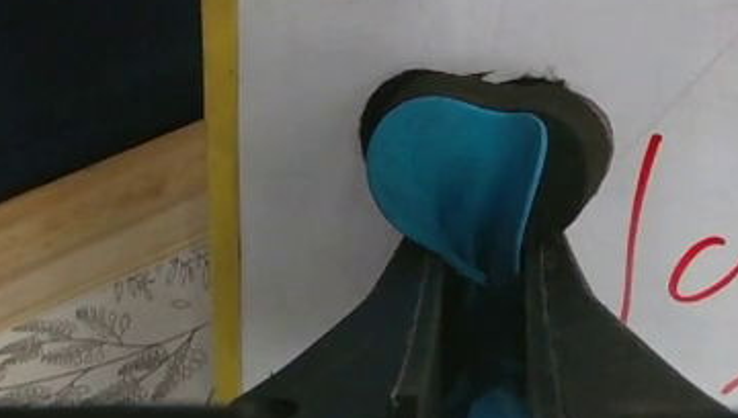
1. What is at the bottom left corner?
It is a white surface with a line drawing of leafy branches.
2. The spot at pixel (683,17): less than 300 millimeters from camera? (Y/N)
Y
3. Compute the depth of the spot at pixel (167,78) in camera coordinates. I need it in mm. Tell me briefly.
255 millimeters.
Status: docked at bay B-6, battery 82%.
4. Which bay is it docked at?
It is docked at bay B-6.
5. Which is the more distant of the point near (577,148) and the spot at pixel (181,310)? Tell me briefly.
Probably the spot at pixel (181,310).
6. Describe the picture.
A blue, curved, rounded piece sits in front of a dark shape on a white surface with a yellow edge and red handwriting, with wood and a leafy line drawing off to the left.
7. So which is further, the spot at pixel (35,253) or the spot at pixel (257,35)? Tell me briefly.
The spot at pixel (35,253) is further.
